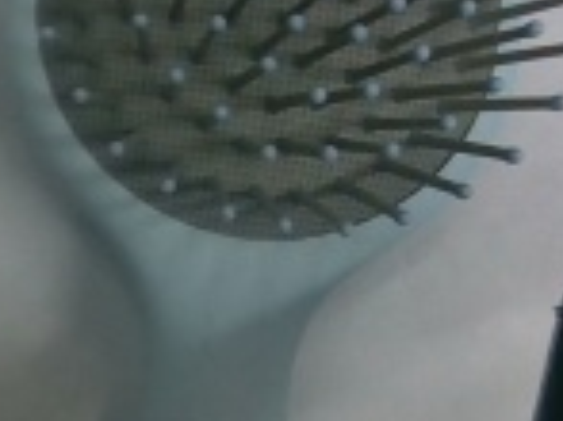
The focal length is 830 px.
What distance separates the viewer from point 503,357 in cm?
14.2

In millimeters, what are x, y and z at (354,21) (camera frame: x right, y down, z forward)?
(7, -21, 102)

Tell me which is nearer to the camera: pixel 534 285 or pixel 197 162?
pixel 197 162

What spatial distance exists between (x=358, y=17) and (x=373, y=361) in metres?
0.058

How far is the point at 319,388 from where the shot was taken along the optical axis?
0.440ft

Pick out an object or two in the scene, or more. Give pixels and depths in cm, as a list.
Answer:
- brush (224, 220): 10.6 cm

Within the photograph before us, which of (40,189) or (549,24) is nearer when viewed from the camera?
(40,189)

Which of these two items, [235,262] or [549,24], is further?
[549,24]

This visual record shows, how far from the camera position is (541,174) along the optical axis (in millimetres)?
146

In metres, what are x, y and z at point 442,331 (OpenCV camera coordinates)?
(0.024, 0.019, 0.140)

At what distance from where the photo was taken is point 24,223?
0.124 metres

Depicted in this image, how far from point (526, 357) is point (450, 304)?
1.5cm

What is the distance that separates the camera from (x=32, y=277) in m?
0.123

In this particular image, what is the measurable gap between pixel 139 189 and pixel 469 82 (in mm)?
45

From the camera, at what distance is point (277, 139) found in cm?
10.3

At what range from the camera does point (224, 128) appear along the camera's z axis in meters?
0.101

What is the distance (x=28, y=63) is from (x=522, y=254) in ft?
0.273

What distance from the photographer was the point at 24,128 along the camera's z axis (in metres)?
0.124
